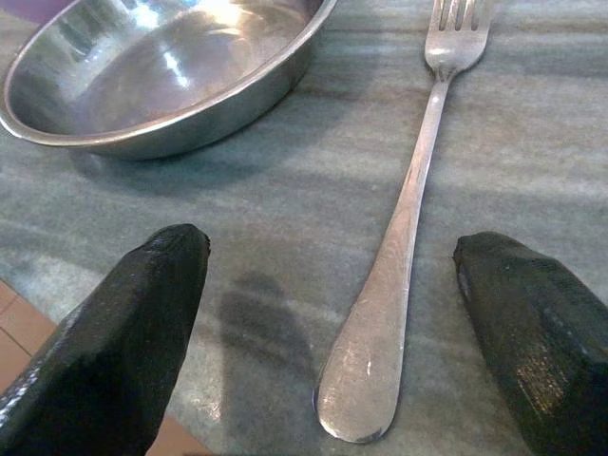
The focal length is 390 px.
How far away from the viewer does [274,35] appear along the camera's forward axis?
182 millimetres

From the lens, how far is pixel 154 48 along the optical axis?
0.20 meters

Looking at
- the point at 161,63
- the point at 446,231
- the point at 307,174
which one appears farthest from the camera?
the point at 161,63

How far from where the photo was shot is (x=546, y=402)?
0.06 meters

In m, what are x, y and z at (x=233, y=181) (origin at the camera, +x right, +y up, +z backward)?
(-0.026, 0.015, -0.140)

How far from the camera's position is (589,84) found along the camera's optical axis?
0.12 metres

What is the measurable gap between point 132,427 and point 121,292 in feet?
0.07

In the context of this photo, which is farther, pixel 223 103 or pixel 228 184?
pixel 228 184

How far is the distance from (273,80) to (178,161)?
0.181ft

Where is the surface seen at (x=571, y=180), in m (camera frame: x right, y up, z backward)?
(0.074, 0.012, -0.106)

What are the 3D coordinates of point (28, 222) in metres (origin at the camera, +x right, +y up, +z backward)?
(-0.113, 0.000, -0.157)

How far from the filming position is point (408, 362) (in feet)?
0.30

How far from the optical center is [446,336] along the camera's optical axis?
0.302 feet

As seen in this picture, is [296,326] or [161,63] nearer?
[296,326]

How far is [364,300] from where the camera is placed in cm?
9.7

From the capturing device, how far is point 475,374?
8.6 cm

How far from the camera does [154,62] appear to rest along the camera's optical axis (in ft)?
0.66

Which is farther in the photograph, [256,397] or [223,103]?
[223,103]

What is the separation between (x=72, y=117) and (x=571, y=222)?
19.8 cm

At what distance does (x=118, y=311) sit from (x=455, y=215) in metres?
0.09

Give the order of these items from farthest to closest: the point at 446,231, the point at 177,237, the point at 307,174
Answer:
the point at 307,174, the point at 446,231, the point at 177,237

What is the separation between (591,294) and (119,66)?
0.719ft

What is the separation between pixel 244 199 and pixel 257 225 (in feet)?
0.04
